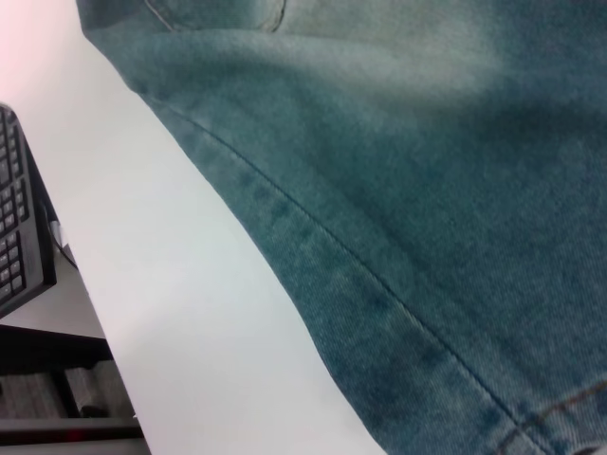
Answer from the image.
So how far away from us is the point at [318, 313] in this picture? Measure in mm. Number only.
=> 237
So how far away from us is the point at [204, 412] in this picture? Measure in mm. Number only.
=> 264
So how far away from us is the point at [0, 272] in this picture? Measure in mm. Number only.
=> 757
